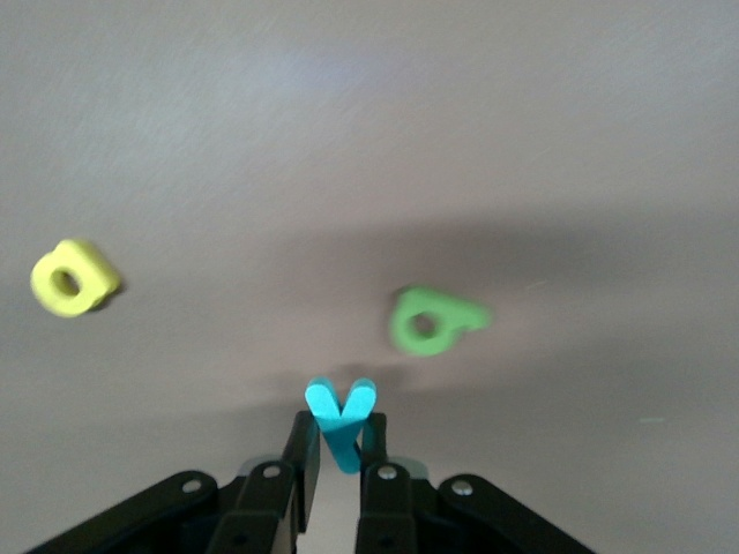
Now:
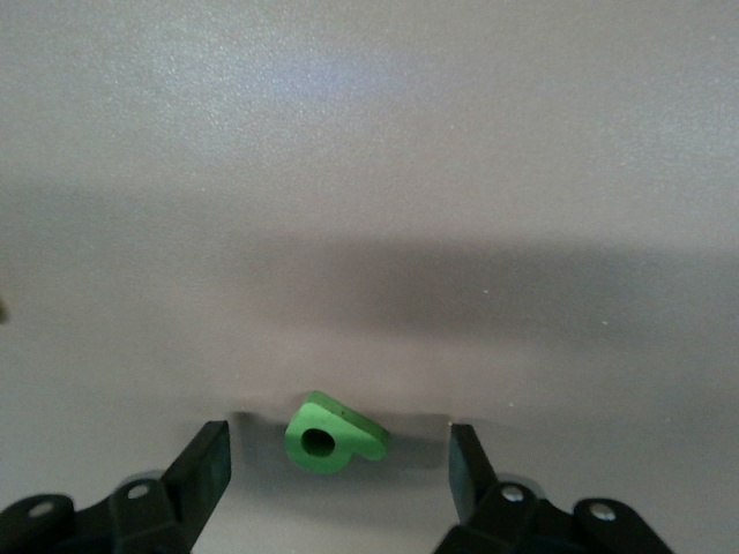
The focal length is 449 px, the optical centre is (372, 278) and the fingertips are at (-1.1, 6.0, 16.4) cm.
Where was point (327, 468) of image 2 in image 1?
[441, 345]
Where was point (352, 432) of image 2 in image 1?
[455, 308]
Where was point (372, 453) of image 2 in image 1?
[479, 321]
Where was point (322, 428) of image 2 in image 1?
[427, 310]
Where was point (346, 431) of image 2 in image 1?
[450, 308]
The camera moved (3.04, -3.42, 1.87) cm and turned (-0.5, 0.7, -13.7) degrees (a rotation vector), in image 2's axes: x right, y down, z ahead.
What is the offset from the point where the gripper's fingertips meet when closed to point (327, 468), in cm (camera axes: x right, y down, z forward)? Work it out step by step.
In image 1: (441, 345)
Lens distortion: small
Corrected for the turn = (441, 345) rotated by (0.5, -0.7, 13.7) degrees = (418, 355)
Disparity in y = 355 - 468 = -113 px
Pixels from centre = 355 - 278 = 77 px
Depth = (focal length * move down - pixels from centre * move ahead) / disparity = (449 * (-3.42) - 77 * 1.87) / (-113) = (-1535.58 - 143.99) / (-113) = -1679.57 / (-113) = 14.9 cm
Right of the camera = (x - centre x) * depth / focal length = (327 - 372) * 14.9 / 449 = -1.5 cm
Down from the camera = (y - centre y) * depth / focal length = (468 - 278) * 14.9 / 449 = 6.3 cm
Offset = (right, down, depth) - fingertips = (-1.5, 6.3, 14.9) - (-1.1, 6.0, 16.4) = (-0.4, 0.3, -1.5) cm
Between the fingers? yes
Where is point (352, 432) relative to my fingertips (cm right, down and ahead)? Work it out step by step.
In image 1: (455, 308)
Lens distortion: small
Corrected for the turn = (455, 308) rotated by (0.5, -0.7, 13.7) degrees = (440, 322)
Disparity in y = 322 - 432 = -110 px
Pixels from centre = 322 - 278 = 44 px
Depth = (focal length * move down - pixels from centre * move ahead) / disparity = (449 * (-3.42) - 44 * 1.87) / (-110) = (-1535.58 - 82.28) / (-110) = -1617.86 / (-110) = 14.7 cm
Right of the camera = (x - centre x) * depth / focal length = (352 - 372) * 14.7 / 449 = -0.7 cm
Down from the camera = (y - centre y) * depth / focal length = (432 - 278) * 14.7 / 449 = 5.0 cm
Offset = (right, down, depth) - fingertips = (-0.7, 5.0, 14.7) - (-1.1, 6.0, 16.4) = (0.4, -1.0, -1.7) cm
Between the fingers? maybe
